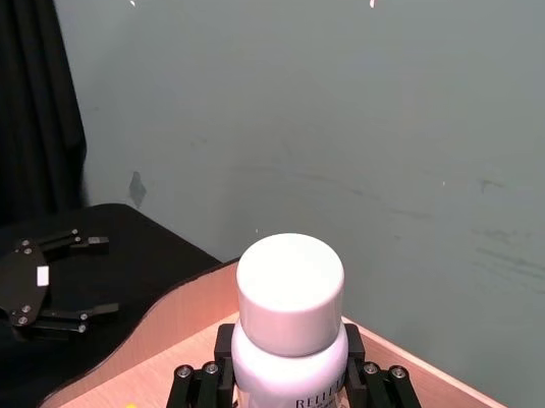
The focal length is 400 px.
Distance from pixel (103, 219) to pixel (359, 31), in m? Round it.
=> 0.58 m.
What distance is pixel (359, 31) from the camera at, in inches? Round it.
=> 15 in.
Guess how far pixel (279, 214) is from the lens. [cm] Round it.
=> 52 cm.
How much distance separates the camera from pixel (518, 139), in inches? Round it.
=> 12 in.
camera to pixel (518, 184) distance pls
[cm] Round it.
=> 32 cm.
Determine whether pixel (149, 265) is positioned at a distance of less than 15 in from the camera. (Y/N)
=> N.
